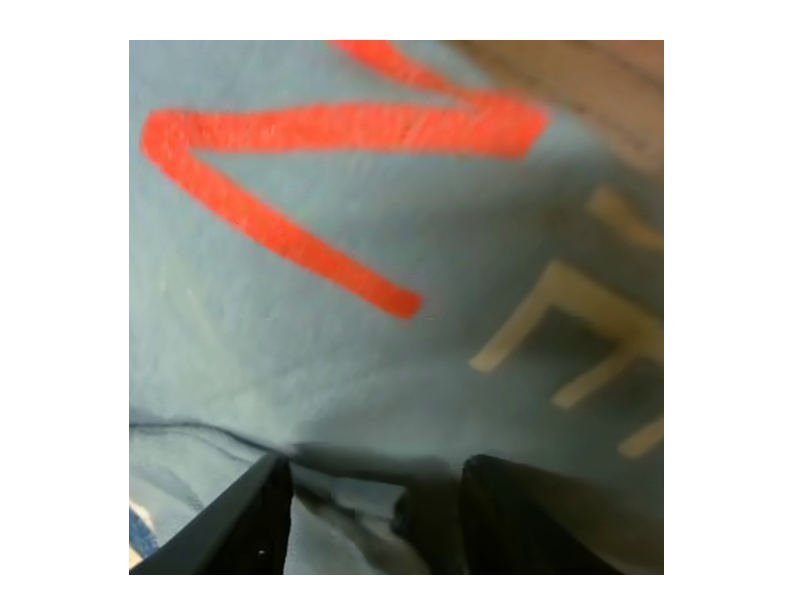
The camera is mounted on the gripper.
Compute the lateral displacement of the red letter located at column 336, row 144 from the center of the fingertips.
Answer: 0.6cm to the left.
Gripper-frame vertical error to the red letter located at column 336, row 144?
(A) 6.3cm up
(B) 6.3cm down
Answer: (A) 6.3cm up
